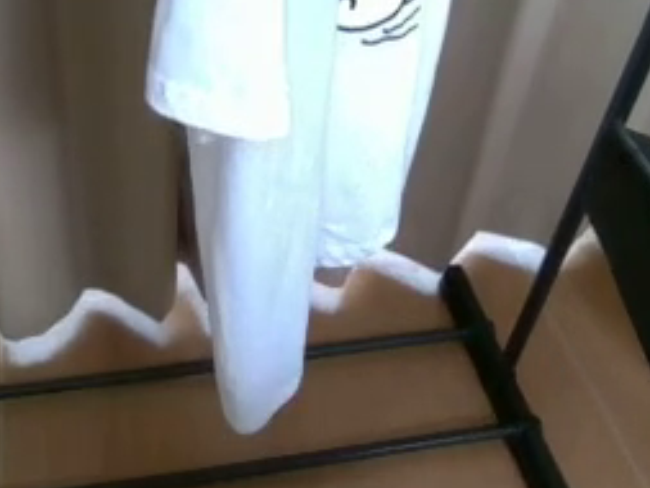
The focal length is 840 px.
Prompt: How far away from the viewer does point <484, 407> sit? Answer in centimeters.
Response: 124.6 cm

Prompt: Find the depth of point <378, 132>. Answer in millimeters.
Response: 841 mm

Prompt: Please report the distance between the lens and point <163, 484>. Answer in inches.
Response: 43.4 in

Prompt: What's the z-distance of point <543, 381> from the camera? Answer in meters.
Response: 1.297 m

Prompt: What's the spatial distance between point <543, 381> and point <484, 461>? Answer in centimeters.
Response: 17.4 cm

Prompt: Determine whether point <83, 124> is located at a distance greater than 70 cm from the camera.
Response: yes

